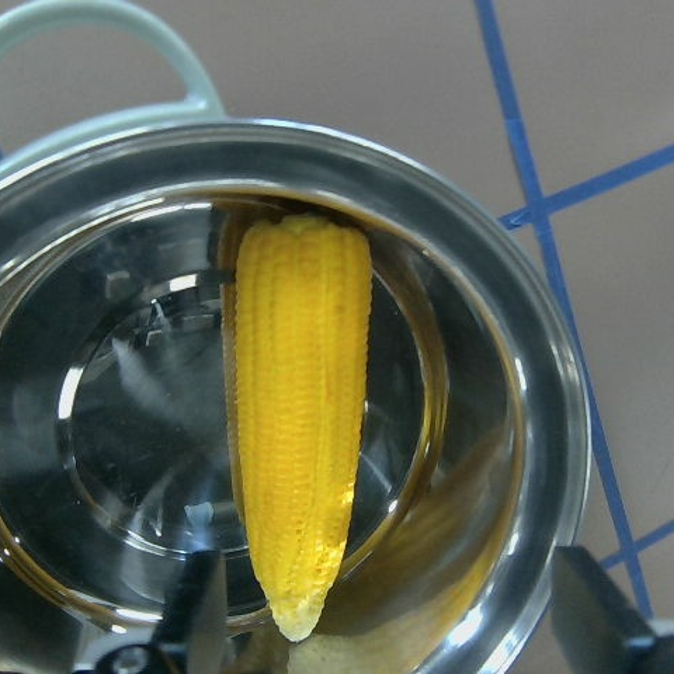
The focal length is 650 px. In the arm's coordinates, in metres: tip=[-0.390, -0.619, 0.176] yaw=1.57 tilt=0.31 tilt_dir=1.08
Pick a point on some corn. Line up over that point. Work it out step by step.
Corn: pixel (304, 267)
Where the gripper would land: (306, 444)
Gap right in the picture ≈ 0.001 m
Gap up in the picture ≈ 0.064 m
Picture right, in the arm's axes = (cos(yaw), sin(yaw)) = (cos(1.57), sin(1.57)) = (0.001, 1.000)
Picture up, in the arm's axes = (-sin(yaw), cos(yaw)) = (-1.000, 0.001)
Move = gap right * picture right + gap up * picture up = 0.001 * (0.001, 1.000) + 0.064 * (-1.000, 0.001) = (-0.064, 0.001) m
Target = tip + move = (-0.390, -0.619) + (-0.064, 0.001) = (-0.454, -0.618) m
Length of the move = sqrt((-0.064)^2 + 0.001^2) = 0.064 m
Already lined up (within 0.02 m)? 0.064 >= 0.02, so no
